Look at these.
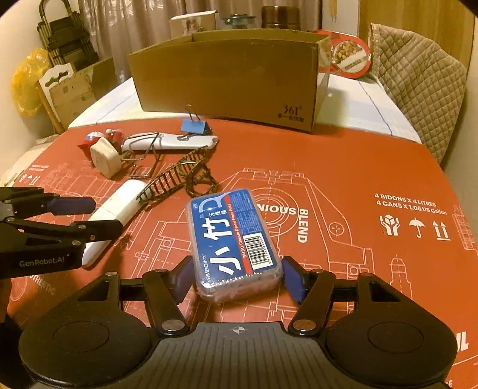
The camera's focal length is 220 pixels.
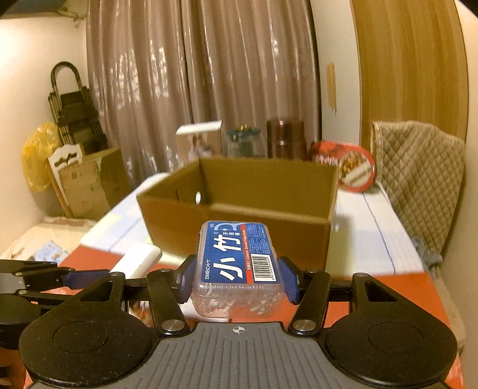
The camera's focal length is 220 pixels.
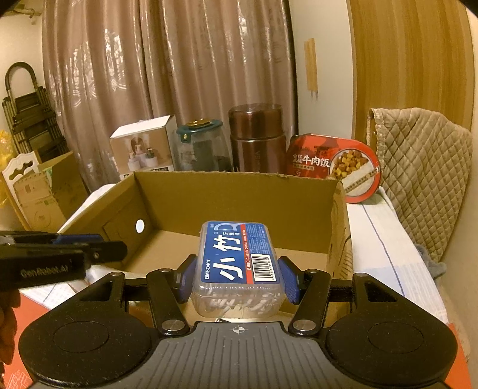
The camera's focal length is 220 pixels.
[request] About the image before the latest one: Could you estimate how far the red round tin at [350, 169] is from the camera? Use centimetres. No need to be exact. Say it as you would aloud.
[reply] fifty-six centimetres
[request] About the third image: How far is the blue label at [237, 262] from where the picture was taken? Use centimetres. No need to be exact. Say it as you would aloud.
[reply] twelve centimetres
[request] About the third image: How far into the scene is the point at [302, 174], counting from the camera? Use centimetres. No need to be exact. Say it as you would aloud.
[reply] forty-seven centimetres
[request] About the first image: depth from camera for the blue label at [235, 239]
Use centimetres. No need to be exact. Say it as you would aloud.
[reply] fourteen centimetres
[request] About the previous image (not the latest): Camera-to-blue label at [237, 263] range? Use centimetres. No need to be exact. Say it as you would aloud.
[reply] twelve centimetres
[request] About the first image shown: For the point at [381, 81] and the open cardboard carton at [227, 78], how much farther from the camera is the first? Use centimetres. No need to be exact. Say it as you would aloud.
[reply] twenty-two centimetres
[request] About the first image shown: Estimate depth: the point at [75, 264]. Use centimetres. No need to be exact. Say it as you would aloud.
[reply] twelve centimetres
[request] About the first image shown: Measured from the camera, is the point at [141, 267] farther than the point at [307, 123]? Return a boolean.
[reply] false
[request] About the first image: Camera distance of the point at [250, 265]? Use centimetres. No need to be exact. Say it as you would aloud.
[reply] thirteen centimetres
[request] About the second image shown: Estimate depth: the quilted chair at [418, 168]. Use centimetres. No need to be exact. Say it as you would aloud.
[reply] fifty-five centimetres
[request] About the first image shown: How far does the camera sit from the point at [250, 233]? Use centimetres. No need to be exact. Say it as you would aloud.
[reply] fourteen centimetres
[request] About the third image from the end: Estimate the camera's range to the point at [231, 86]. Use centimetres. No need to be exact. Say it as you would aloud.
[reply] twenty-nine centimetres
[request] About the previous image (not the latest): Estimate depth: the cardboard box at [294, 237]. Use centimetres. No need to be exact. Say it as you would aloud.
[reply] twenty-eight centimetres
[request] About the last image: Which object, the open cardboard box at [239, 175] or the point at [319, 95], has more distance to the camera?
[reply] the point at [319, 95]
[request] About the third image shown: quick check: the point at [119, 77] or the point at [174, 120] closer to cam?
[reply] the point at [174, 120]
